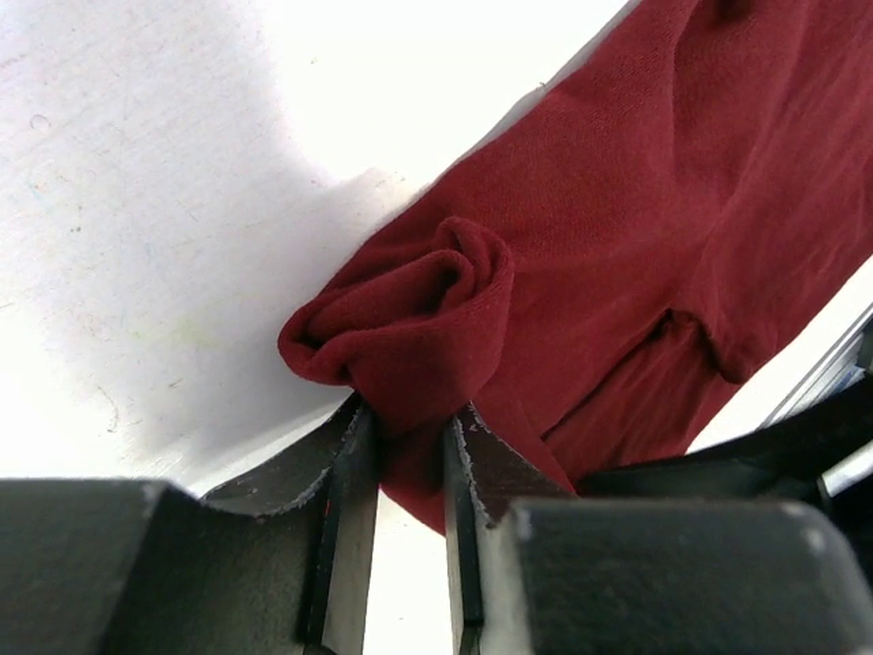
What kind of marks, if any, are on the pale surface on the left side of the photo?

It has small scuffs, specks and faint scratches scattered over it.

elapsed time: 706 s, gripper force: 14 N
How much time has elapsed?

The elapsed time is 706 s.

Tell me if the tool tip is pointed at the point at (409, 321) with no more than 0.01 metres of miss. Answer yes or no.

No.

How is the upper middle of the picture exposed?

Very bright, almost washed out

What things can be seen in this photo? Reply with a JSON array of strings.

["dark red cloth", "black gripper jaws", "white surface"]

